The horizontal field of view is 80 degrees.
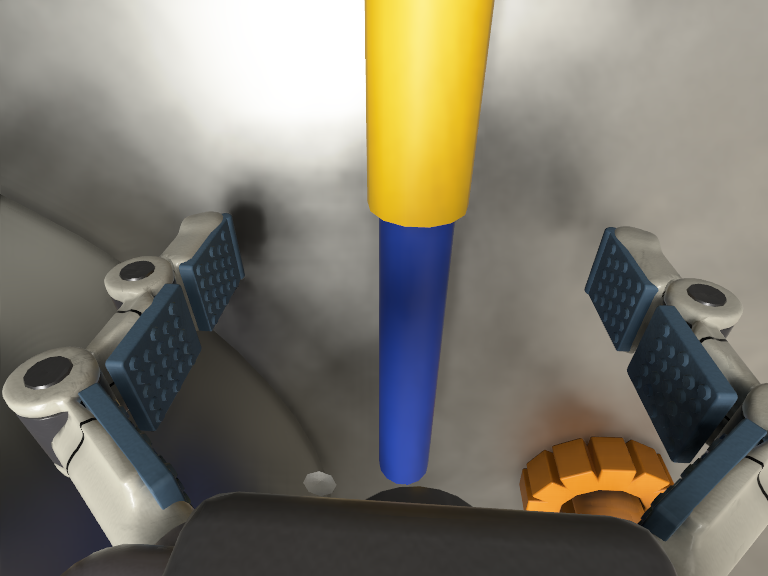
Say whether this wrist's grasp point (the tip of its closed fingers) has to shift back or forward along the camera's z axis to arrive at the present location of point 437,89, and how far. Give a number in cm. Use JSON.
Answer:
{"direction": "back", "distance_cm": 4.9}

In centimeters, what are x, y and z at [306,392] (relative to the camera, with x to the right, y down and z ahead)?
(-3.6, 4.8, 21.2)

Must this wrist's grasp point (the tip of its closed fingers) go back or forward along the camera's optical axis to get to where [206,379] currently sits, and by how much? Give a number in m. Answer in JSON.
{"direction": "forward", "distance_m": 0.035}

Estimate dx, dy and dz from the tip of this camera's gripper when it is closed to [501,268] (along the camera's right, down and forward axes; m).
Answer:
(0.033, 0.004, 0.025)

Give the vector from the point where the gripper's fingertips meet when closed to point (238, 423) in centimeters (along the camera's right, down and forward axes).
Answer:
(-6.5, 6.4, 3.9)

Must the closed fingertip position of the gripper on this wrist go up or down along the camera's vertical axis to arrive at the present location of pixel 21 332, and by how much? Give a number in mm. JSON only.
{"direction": "down", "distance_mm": 24}

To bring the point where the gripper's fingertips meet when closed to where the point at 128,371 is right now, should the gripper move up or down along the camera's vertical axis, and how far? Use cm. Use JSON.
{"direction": "down", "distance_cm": 2.8}

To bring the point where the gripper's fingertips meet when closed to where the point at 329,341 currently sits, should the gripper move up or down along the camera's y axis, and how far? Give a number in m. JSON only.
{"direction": "down", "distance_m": 0.034}

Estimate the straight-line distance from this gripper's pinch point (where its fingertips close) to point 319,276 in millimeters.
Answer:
47

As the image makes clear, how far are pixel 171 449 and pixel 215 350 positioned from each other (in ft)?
0.167

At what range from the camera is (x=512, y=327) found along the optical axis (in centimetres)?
18.0

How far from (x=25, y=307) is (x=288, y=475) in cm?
11.6

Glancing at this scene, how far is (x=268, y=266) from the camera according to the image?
0.562ft

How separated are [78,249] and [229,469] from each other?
3.76 inches

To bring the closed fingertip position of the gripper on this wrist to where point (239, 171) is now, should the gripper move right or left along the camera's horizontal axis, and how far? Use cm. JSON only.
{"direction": "left", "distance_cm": 5.6}

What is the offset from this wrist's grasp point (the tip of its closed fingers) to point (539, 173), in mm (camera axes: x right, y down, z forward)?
(39, -24, 3)

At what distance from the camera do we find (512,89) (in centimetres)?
12.9

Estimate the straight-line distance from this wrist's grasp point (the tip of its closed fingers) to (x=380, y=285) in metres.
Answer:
0.017

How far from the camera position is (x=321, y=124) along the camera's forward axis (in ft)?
0.455

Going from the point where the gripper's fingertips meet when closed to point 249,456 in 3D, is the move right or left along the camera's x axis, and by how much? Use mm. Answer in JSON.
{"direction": "left", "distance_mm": 60}
